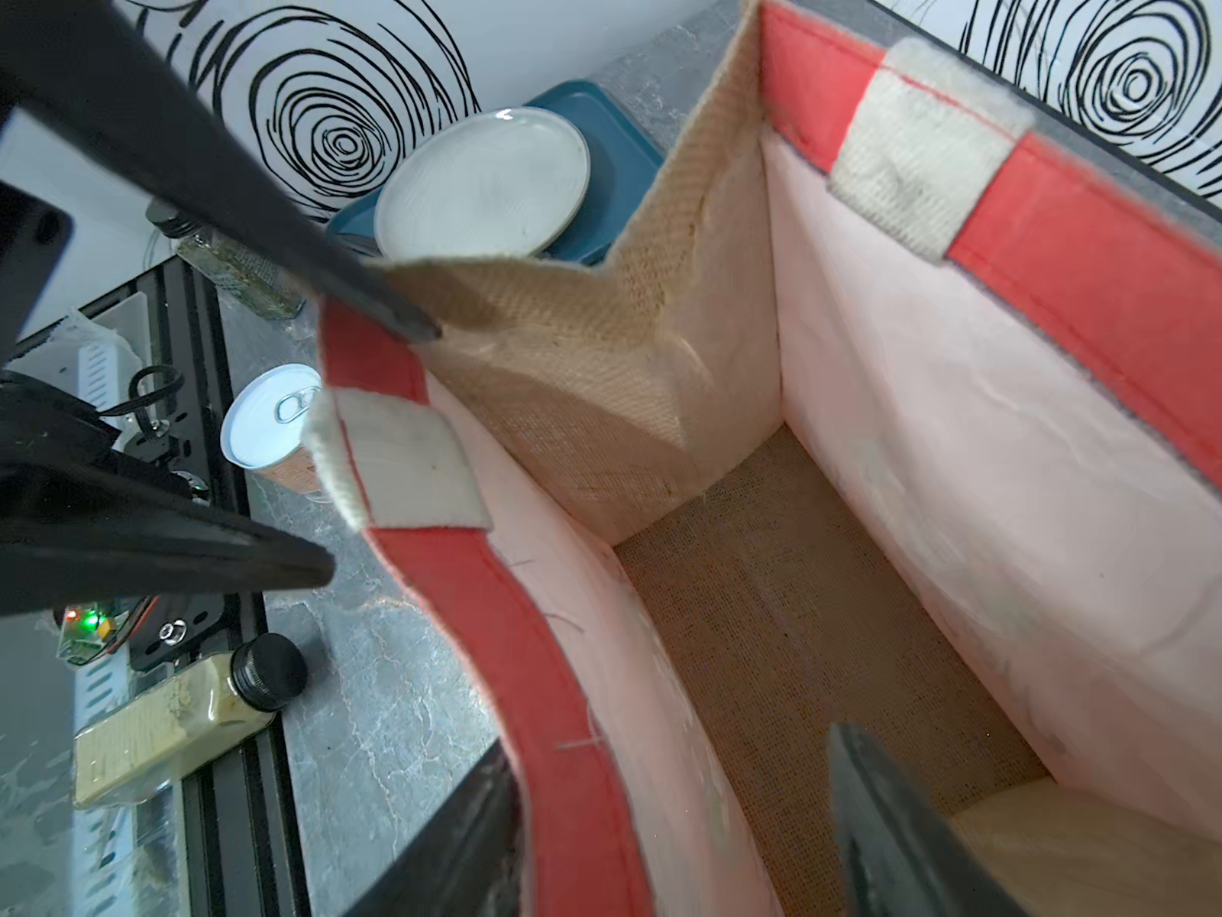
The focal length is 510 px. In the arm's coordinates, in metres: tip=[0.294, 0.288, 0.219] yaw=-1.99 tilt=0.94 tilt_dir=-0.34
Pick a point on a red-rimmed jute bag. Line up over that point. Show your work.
Red-rimmed jute bag: at (998, 476)
Spot straight below the gripper: (731, 744)
Error right in the picture ≈ 0.093 m
Error up in the picture ≈ 0.072 m
Picture right, in the arm's axes = (cos(yaw), sin(yaw)) = (cos(-1.99), sin(-1.99)) = (-0.407, -0.913)
Picture up, in the arm's axes = (-sin(yaw), cos(yaw)) = (0.913, -0.407)
Move = error right × picture right + error up × picture up = 0.093 × (-0.407, -0.913) + 0.072 × (0.913, -0.407) = (0.028, -0.114) m
Target = tip + move = (0.294, 0.288) + (0.028, -0.114) = (0.322, 0.174) m
Length of the move = √(0.028² + (-0.114)²) = 0.117 m
Lined up already (within 0.02 m)? 0.117 ≥ 0.02, so no
